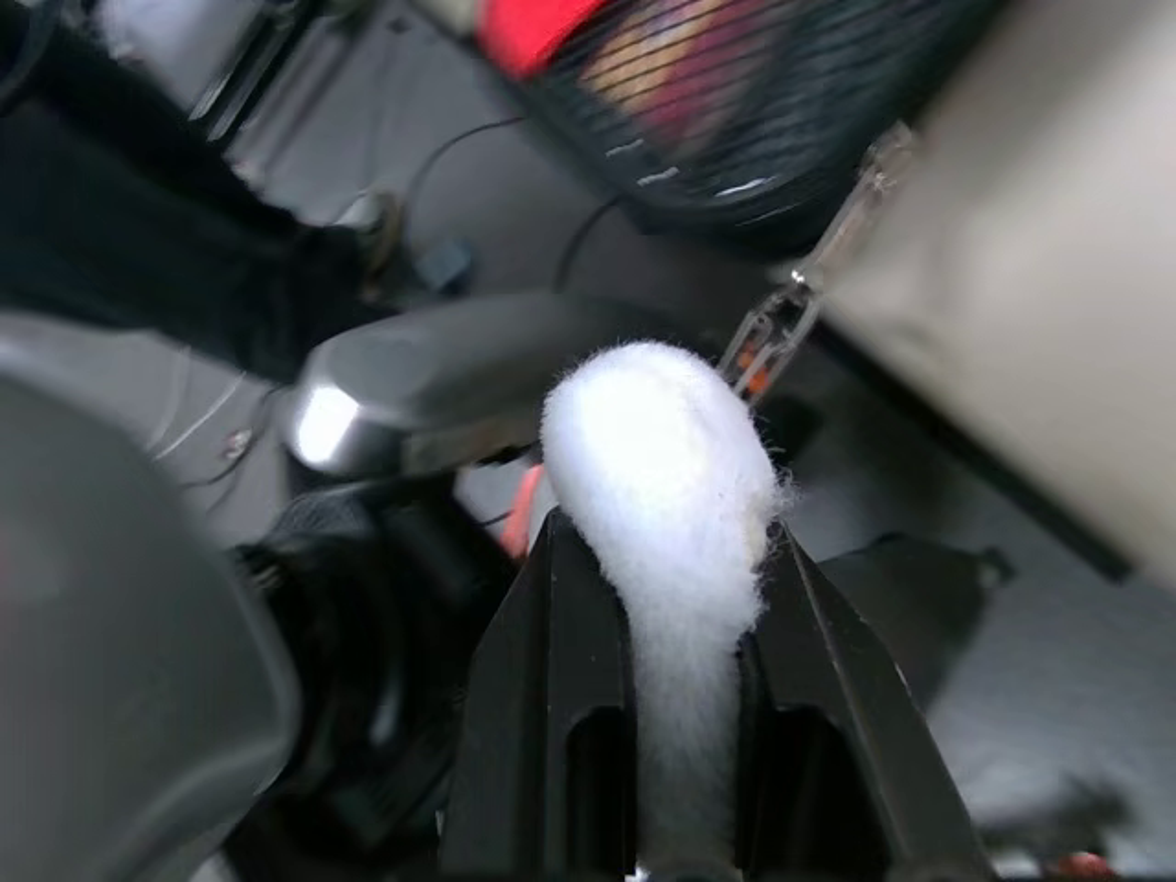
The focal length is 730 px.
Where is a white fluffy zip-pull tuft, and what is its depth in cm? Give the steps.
Position in the image: (658, 467)
Edge pixels: (633, 344), (734, 769)
Apparent size = √((734 − 633)² + (769 − 344)²) = 437 px
Real size ≈ 4.6 cm
Depth = focal length × real size ÷ apparent size = 730 × 4.6 ÷ 437 = 7.7 cm
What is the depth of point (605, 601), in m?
0.067
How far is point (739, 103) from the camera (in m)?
0.160
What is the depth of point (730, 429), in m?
0.076
